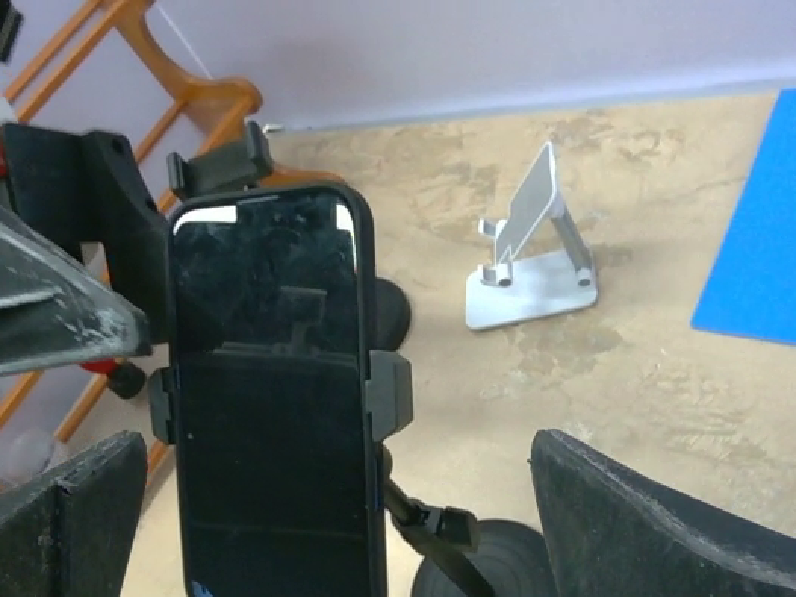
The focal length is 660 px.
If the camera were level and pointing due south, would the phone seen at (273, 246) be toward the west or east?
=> east
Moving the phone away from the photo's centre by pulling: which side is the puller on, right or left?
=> left
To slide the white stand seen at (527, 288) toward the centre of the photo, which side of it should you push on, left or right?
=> right
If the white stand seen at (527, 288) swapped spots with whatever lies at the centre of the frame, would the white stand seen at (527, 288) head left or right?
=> left
